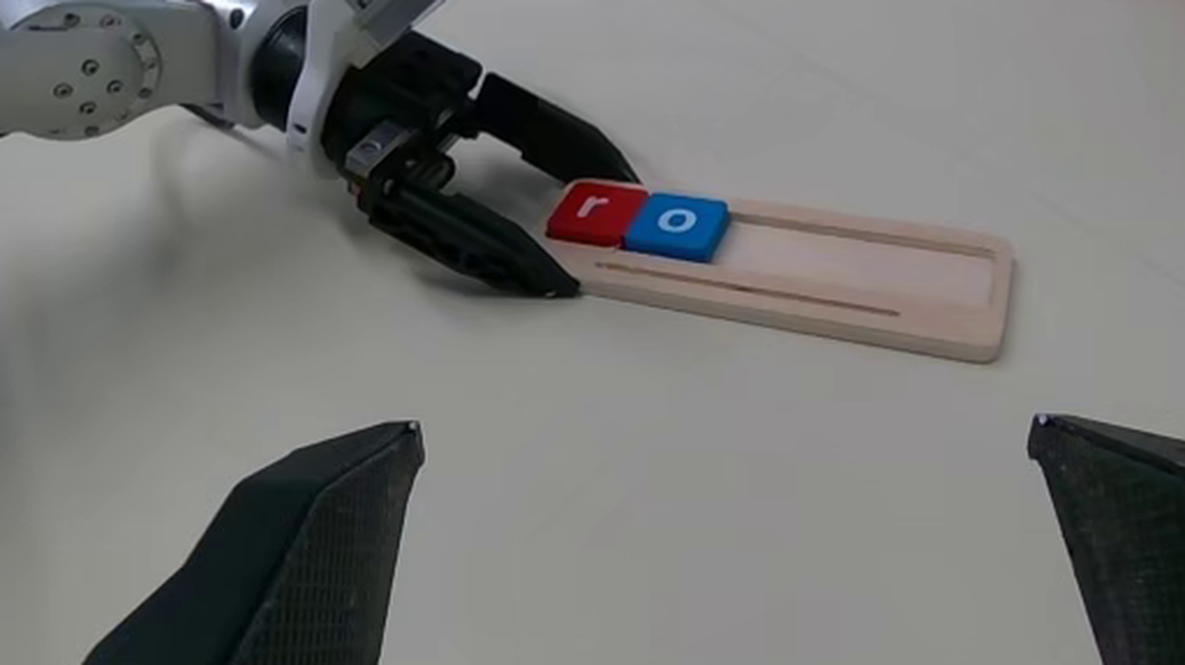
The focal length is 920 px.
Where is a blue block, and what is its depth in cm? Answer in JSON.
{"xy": [682, 227], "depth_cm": 32.9}
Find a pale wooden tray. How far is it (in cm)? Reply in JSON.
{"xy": [876, 282], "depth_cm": 31.0}
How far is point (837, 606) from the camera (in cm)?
22.6
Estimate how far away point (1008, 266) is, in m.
0.31
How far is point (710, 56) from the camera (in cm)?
44.1
